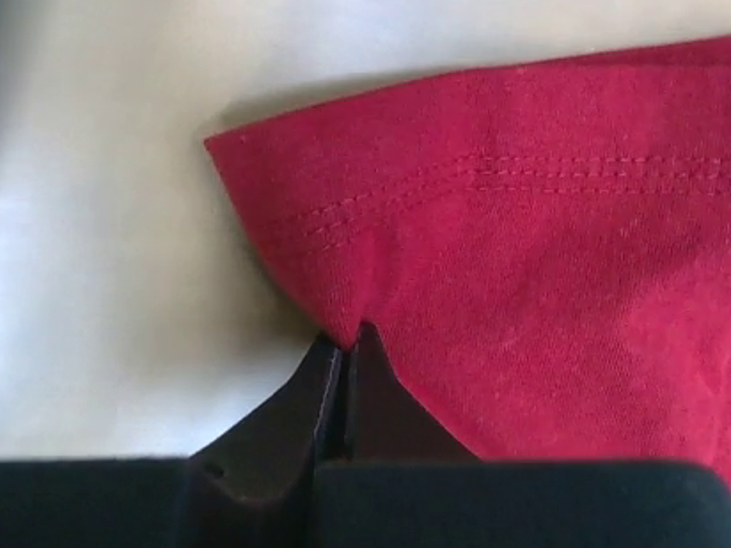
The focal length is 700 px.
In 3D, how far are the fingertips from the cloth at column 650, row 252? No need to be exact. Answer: 7 cm
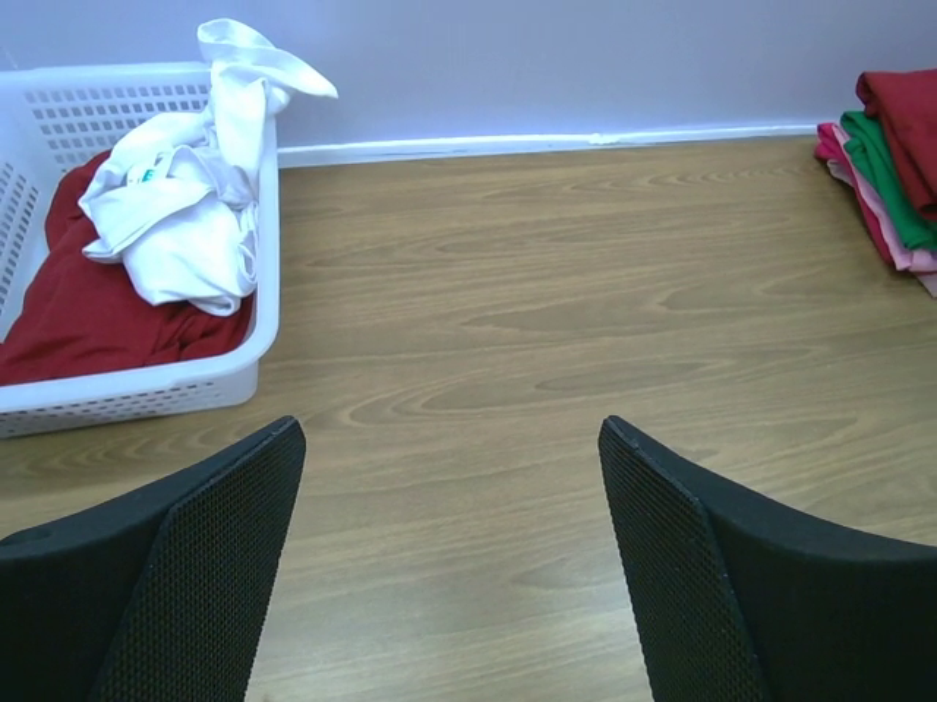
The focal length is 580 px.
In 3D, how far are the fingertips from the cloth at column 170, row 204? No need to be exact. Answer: 39 cm
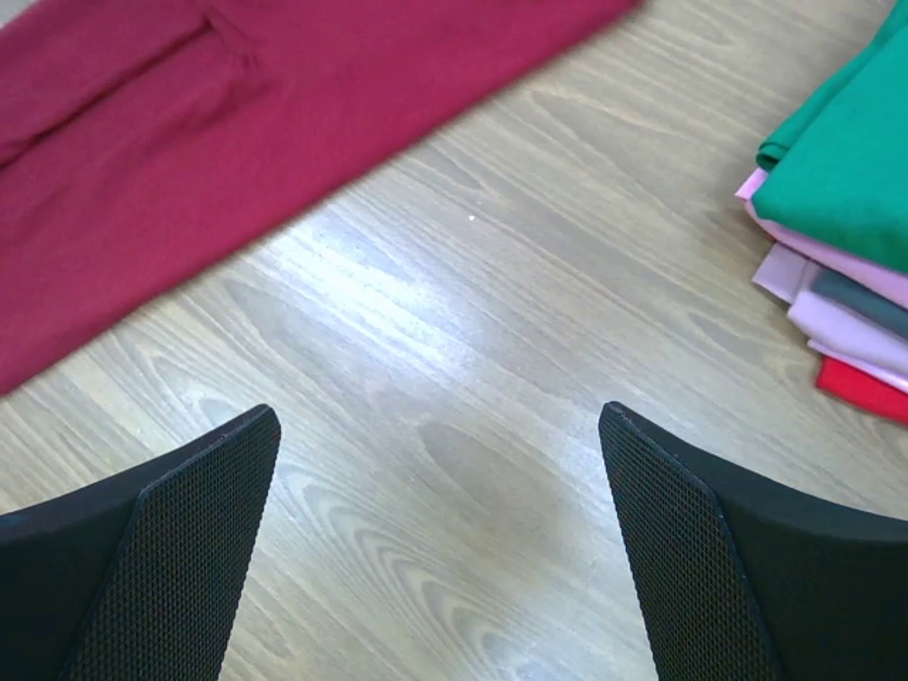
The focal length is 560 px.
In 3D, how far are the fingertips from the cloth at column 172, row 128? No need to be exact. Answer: 34 cm
